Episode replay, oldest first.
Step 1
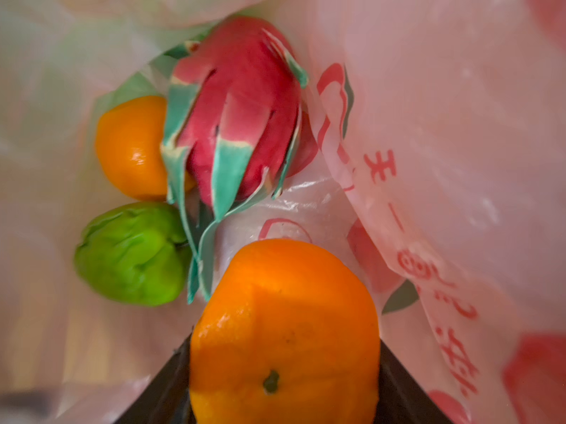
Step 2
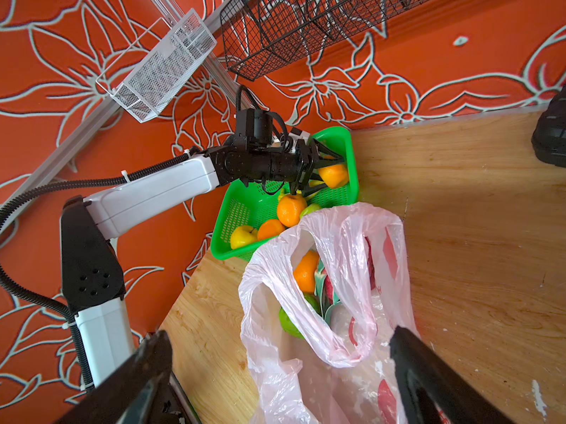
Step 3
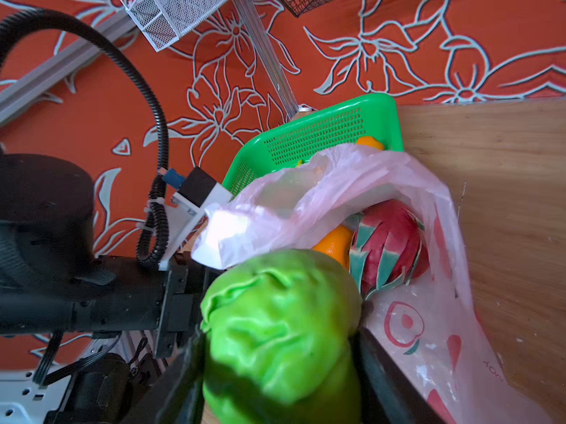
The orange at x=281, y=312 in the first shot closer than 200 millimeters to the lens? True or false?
true
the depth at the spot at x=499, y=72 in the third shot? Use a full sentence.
The camera is separated from the spot at x=499, y=72 in the third shot by 433 millimeters.
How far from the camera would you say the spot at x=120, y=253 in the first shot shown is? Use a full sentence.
Looking through the camera, the spot at x=120, y=253 in the first shot shown is about 140 millimeters away.
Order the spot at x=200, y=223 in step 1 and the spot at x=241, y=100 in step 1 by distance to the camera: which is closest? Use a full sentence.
Of the spot at x=200, y=223 in step 1 and the spot at x=241, y=100 in step 1, the shallower in depth is the spot at x=241, y=100 in step 1.
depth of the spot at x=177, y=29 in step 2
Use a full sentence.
The spot at x=177, y=29 in step 2 sits 556 millimeters from the camera.
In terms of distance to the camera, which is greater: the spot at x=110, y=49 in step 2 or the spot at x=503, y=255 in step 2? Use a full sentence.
Between the spot at x=110, y=49 in step 2 and the spot at x=503, y=255 in step 2, the object deeper in the scene is the spot at x=110, y=49 in step 2.
